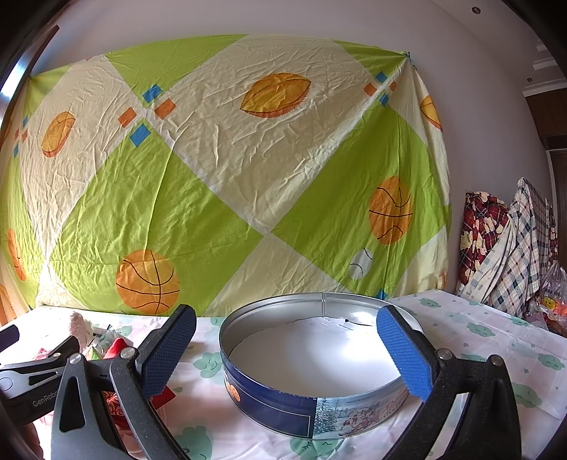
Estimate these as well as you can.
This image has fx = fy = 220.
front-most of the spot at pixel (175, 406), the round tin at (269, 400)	the round tin at (269, 400)
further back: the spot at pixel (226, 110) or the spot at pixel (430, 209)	the spot at pixel (430, 209)
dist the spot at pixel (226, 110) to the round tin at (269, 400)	0.455 m
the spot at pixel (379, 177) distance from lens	0.463 m
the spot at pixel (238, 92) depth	0.355 m
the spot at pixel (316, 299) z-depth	0.400 m
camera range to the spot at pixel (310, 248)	0.457 m
